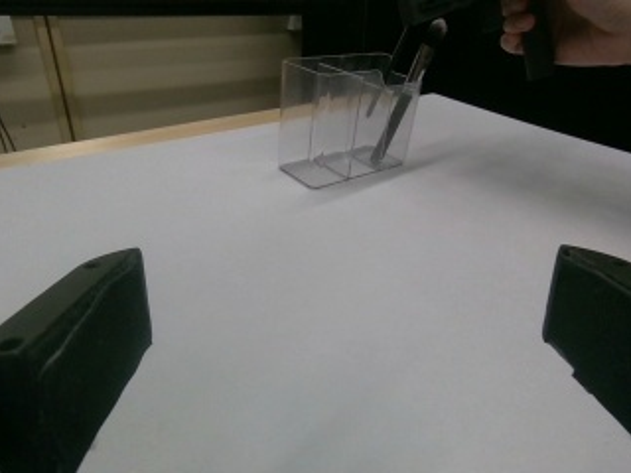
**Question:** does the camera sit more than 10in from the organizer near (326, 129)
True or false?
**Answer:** True

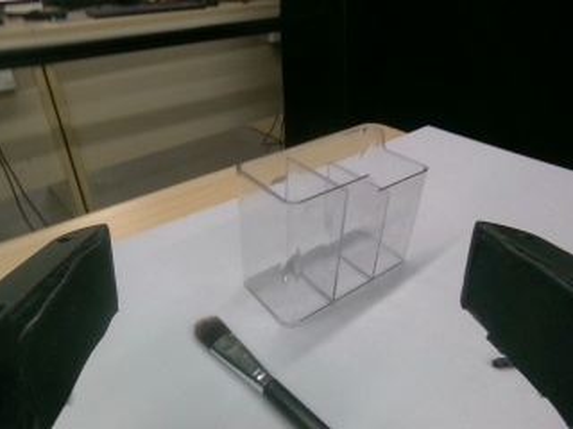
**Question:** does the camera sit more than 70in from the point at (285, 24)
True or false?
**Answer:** False

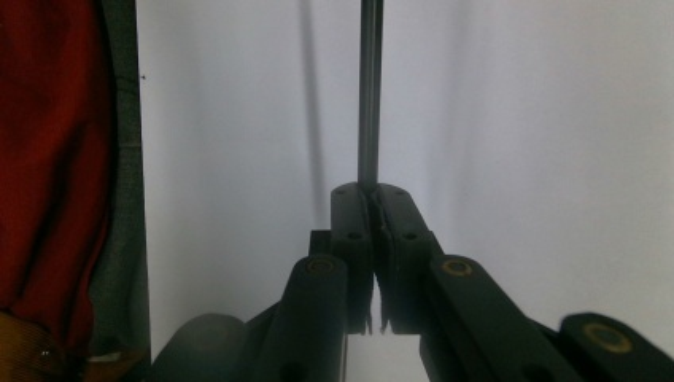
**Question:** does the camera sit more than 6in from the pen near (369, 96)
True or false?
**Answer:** False

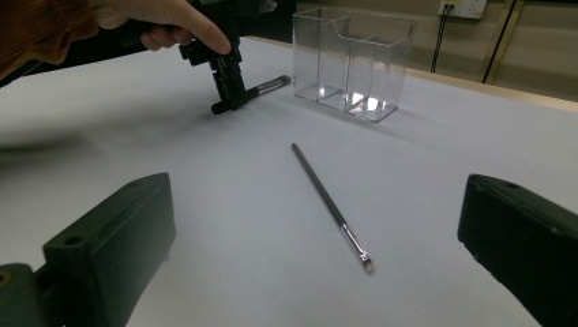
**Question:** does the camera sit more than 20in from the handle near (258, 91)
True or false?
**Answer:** False

